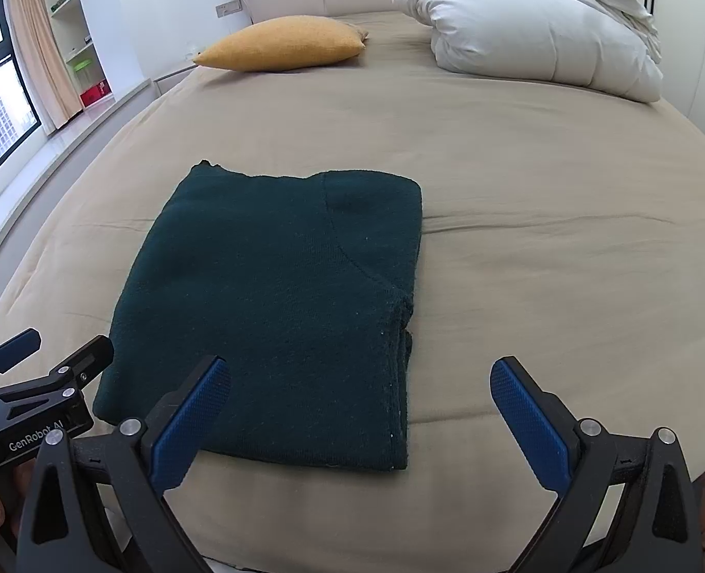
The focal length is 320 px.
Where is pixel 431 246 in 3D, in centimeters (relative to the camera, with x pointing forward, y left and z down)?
(25.8, -6.5, -3.3)

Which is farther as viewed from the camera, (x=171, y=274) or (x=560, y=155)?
(x=560, y=155)

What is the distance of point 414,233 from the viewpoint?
24.6cm

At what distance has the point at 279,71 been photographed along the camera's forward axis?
62.9 cm

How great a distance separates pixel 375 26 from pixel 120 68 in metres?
1.685

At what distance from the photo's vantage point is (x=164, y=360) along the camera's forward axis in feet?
0.660

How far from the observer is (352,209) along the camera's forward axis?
0.268 m

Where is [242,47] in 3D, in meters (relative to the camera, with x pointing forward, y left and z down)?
(0.540, 0.255, -0.535)

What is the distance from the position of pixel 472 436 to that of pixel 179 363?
0.200 m

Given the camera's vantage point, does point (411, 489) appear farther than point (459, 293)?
No

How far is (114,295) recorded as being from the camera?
0.872ft

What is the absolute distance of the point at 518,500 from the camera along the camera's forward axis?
138 millimetres

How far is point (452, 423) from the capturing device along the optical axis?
0.573ft

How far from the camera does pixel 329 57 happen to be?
0.563 m

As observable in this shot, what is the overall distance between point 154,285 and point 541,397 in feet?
0.900

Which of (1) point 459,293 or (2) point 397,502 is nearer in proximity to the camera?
(2) point 397,502

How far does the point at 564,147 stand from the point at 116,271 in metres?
0.593
